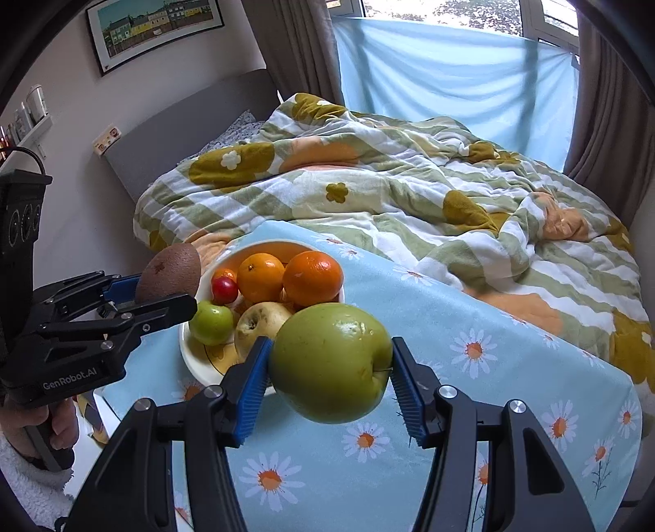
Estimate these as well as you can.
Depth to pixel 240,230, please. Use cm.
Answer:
72.8
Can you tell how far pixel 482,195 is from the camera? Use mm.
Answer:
636
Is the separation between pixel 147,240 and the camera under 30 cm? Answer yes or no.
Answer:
no
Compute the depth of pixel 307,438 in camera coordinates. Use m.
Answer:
0.204
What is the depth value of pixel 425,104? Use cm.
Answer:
105.1
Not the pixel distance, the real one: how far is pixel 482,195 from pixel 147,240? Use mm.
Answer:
1272
